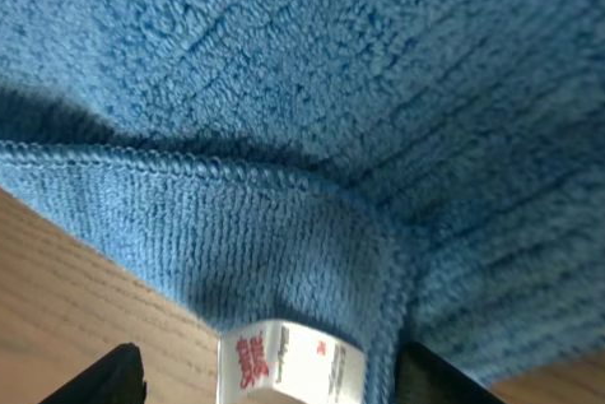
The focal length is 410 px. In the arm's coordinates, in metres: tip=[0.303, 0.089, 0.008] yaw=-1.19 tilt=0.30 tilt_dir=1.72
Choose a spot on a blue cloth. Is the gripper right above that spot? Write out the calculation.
Blue cloth: at (367, 166)
Where the gripper would land: (273, 350)
Error right in the picture: about 0.018 m
Error up in the picture: about 0.047 m
Picture right, in the arm's axes = (cos(yaw), sin(yaw)) = (cos(-1.19), sin(-1.19)) = (0.372, -0.928)
Picture up, in the arm's axes = (-sin(yaw), cos(yaw)) = (0.928, 0.372)
Move = error right * picture right + error up * picture up = 0.018 * (0.372, -0.928) + 0.047 * (0.928, 0.372) = (0.050, 0.001) m
New position = tip + move = (0.303, 0.089) + (0.050, 0.001) = (0.353, 0.090) m
Length of the move = sqrt(0.050^2 + 0.001^2) = 0.050 m
Lined up (within 0.02 m)? 0.050 >= 0.02, so no
